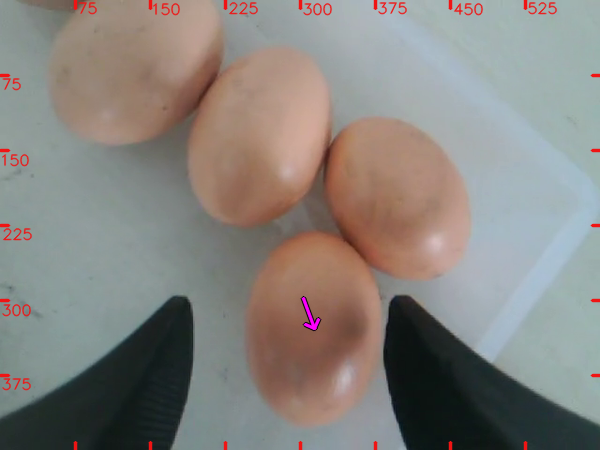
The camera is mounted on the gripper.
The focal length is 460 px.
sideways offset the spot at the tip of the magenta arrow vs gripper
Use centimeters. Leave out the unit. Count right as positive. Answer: +0.5
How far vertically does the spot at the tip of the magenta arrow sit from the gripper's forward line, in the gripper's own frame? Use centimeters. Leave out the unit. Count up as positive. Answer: -0.3
